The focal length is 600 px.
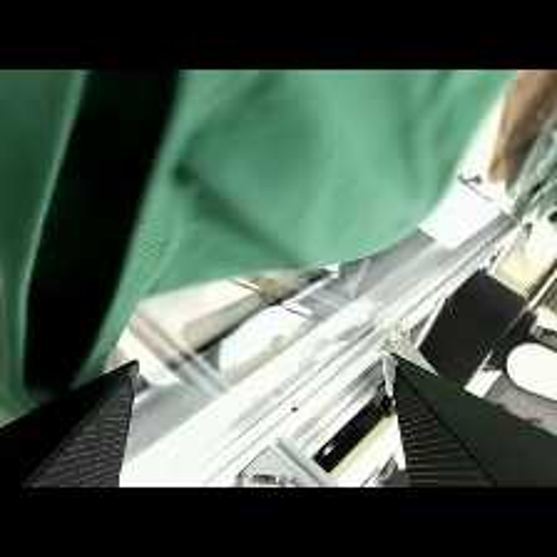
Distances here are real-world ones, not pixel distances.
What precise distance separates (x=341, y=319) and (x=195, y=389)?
155 mm

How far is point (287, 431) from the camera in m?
0.475

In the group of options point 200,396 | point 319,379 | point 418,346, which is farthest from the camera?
point 418,346

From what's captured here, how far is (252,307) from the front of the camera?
14.97 inches

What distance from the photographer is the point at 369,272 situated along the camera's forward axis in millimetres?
481

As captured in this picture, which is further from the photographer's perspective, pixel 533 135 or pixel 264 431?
pixel 533 135

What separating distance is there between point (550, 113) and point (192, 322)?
0.626 m

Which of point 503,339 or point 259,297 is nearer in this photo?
point 259,297

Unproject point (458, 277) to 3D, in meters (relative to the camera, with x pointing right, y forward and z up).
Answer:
(0.225, 0.675, 0.012)

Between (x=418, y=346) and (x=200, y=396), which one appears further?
(x=418, y=346)

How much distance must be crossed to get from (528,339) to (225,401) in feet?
1.389

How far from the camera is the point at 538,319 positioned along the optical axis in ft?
2.208

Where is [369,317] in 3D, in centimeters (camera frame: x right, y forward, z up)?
(10.0, 54.3, -2.7)

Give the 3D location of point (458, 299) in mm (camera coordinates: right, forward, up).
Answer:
(226, 677, -13)

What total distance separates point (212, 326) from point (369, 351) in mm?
242

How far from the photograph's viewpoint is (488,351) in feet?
2.176

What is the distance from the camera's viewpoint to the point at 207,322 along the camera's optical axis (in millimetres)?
349

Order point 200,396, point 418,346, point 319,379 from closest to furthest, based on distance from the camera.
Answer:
1. point 200,396
2. point 319,379
3. point 418,346

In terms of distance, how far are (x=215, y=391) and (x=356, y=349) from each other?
224 millimetres

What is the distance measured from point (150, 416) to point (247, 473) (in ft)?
0.434

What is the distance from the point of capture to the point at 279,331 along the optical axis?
408mm

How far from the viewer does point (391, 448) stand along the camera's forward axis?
0.854m

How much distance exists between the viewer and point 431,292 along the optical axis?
2.102 feet
